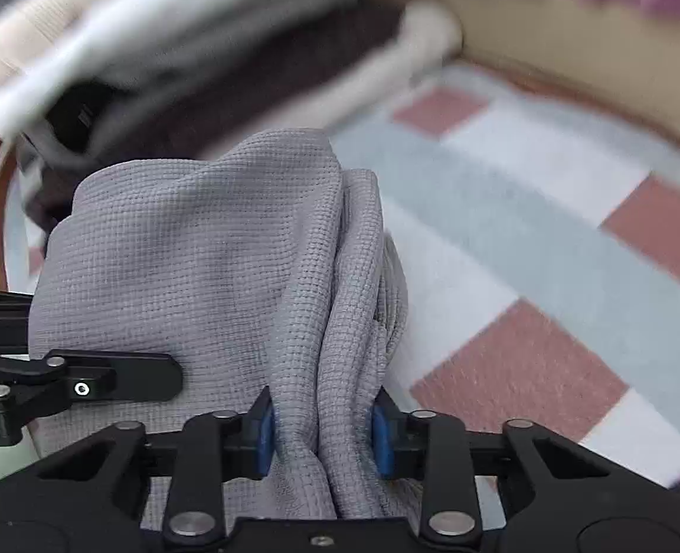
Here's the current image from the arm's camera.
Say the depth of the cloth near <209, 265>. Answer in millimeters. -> 156 mm.
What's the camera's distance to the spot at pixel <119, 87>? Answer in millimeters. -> 259 mm.
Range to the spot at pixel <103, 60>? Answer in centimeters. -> 22.4 cm.
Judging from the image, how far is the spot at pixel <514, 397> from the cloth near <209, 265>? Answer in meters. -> 0.136 m.
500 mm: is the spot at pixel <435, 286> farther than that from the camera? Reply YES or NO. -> NO.
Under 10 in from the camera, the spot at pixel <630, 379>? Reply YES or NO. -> YES.
